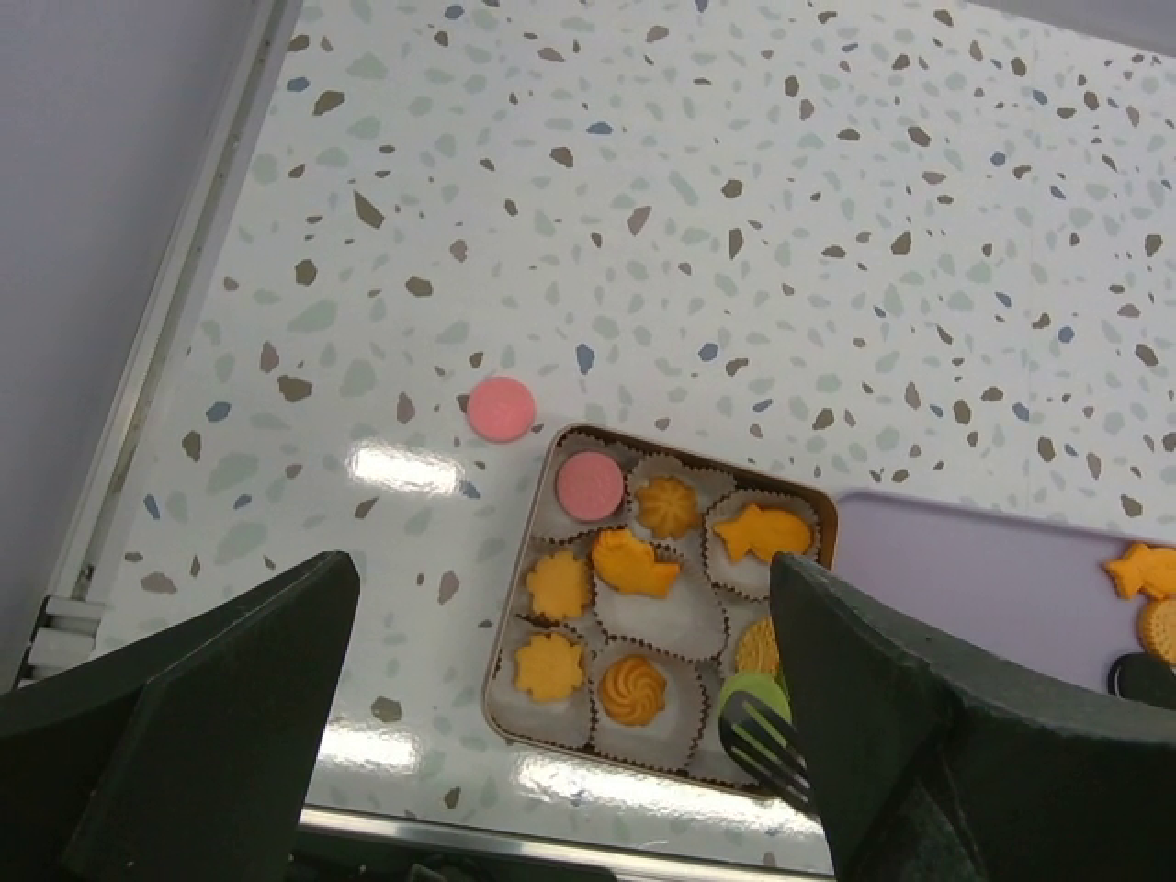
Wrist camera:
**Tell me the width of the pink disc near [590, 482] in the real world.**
0.04 metres or so.

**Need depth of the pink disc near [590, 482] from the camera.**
Approximately 0.45 metres.

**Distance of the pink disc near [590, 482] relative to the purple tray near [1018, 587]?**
It comes to 0.31 metres.

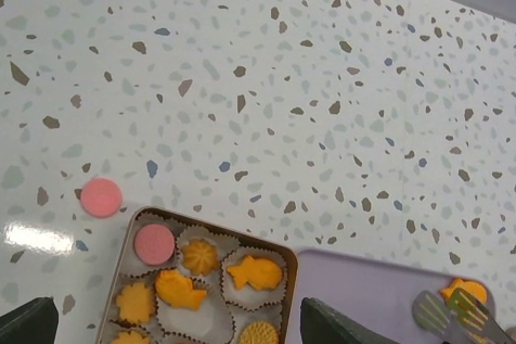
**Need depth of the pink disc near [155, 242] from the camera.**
Approximately 0.45 metres.

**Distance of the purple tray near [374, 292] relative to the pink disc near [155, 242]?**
It comes to 0.28 metres.

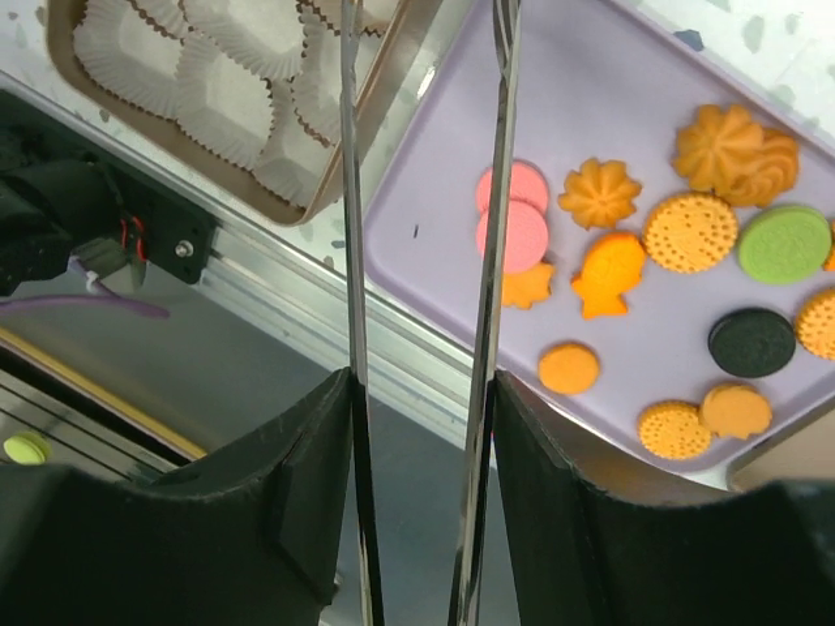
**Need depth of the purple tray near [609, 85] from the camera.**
Approximately 0.27 metres.

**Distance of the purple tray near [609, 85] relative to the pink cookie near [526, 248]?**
It comes to 0.10 metres.

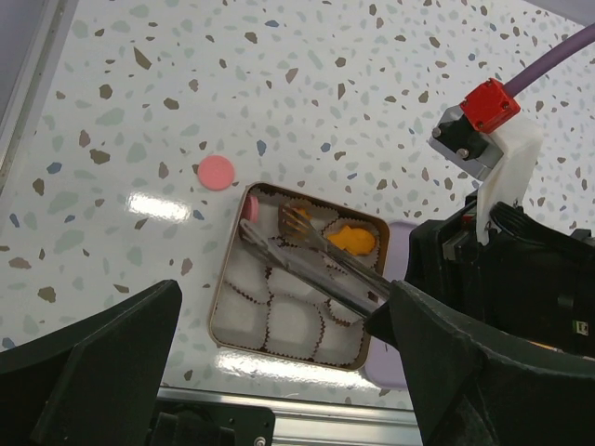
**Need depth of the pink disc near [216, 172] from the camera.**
Approximately 0.45 metres.

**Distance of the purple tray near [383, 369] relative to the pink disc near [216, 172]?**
It comes to 0.33 metres.

